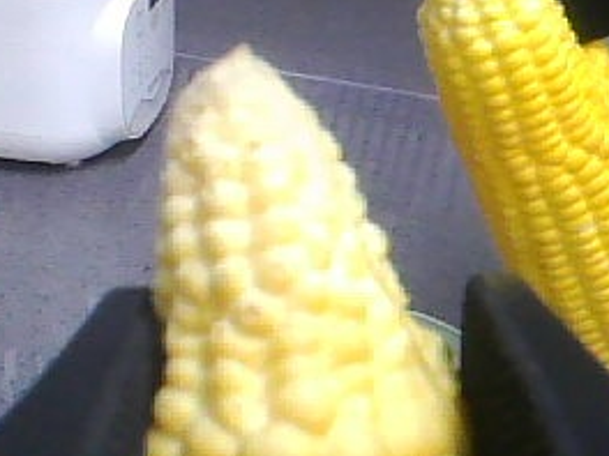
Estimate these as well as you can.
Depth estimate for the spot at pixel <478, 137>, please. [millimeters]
The spot at pixel <478, 137> sits about 273 mm away.
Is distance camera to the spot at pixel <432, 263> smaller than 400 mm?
no
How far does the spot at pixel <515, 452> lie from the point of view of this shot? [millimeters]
Approximately 100 mm.
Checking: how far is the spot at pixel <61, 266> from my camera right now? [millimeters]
Estimated at 816 mm.
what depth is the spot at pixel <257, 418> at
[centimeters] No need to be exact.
Roughly 10 cm.
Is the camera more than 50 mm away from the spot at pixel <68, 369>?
yes
